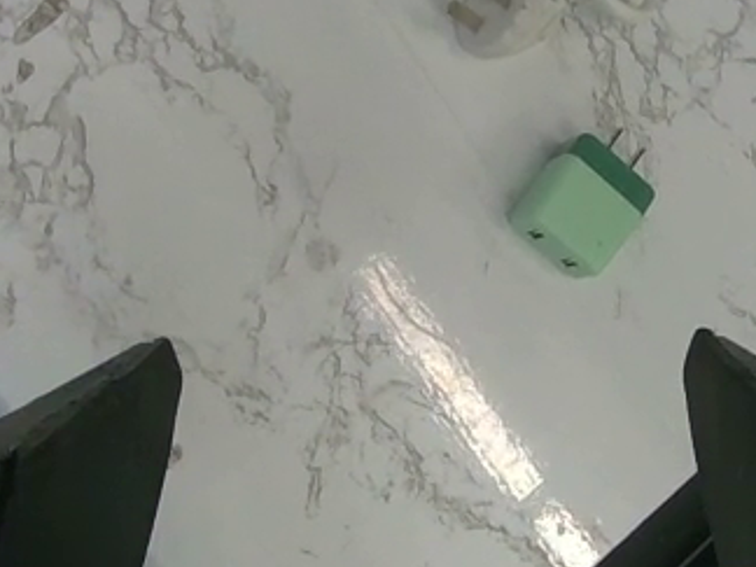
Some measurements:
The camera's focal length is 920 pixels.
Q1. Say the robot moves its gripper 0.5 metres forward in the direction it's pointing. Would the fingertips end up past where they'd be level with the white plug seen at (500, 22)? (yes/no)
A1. yes

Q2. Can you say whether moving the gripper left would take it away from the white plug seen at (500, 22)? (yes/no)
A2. yes

